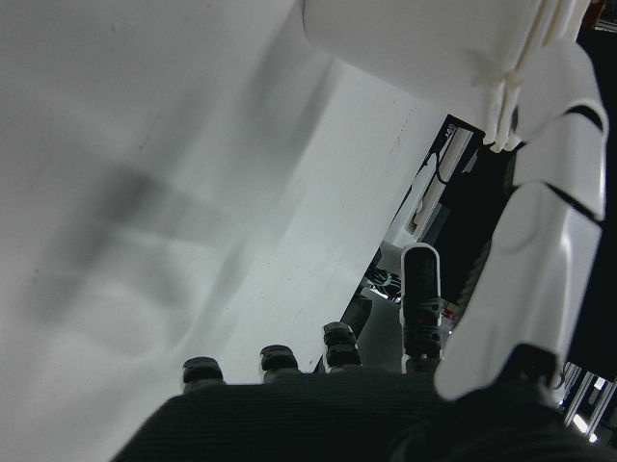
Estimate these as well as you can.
Now find how far the surface at (481, 387) is from the surface at (393, 122). (Unit: mm)
Answer:
From the surface at (393, 122) to the surface at (481, 387) it is 363 millimeters.
Which is the far one, the surface at (307, 204) or the surface at (535, 197)?
Answer:
Of the surface at (307, 204) and the surface at (535, 197), the camera is farther from the surface at (307, 204).
I want the one farther from the camera, the surface at (356, 168) or the surface at (481, 387).
Answer:
Out of the surface at (356, 168) and the surface at (481, 387), the one further from the camera is the surface at (356, 168).
The surface at (393, 122) — depth, in mm?
Answer:
The surface at (393, 122) lies at roughly 413 millimeters from the camera.
Could you estimate how far the surface at (293, 37) is from the camera, in mm?
Answer:
The range from the camera to the surface at (293, 37) is 221 millimeters.
